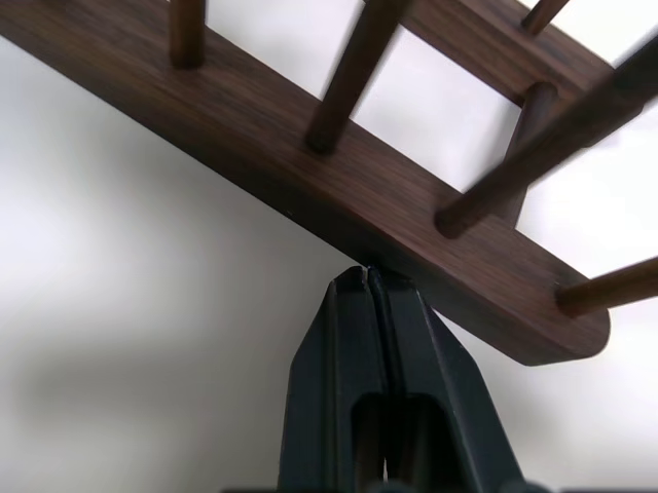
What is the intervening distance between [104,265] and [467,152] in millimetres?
120

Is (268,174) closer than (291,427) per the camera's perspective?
No

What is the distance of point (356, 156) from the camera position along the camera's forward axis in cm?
8.6

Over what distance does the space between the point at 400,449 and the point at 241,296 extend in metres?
0.049

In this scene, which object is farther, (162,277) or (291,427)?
(162,277)

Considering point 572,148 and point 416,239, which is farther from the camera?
point 416,239

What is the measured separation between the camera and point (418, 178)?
89mm

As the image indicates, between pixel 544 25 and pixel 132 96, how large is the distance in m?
0.146

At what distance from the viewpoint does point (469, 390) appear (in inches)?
2.47

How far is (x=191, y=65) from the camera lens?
80mm

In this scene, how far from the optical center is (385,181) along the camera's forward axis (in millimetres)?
86

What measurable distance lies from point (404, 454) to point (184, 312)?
0.056 m

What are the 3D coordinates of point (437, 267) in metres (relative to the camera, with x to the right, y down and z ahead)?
(0.024, 0.004, 0.085)

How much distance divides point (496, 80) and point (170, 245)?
0.452 feet

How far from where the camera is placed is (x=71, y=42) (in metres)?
0.081

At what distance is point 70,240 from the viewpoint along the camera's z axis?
91mm

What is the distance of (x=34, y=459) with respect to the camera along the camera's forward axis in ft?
0.254

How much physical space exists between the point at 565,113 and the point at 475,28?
0.109 metres

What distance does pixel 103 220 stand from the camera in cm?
9.4

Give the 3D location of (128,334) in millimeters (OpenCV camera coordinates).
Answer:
(-43, 19, 89)

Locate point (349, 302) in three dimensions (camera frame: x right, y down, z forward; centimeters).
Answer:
(0.5, 1.0, 7.6)
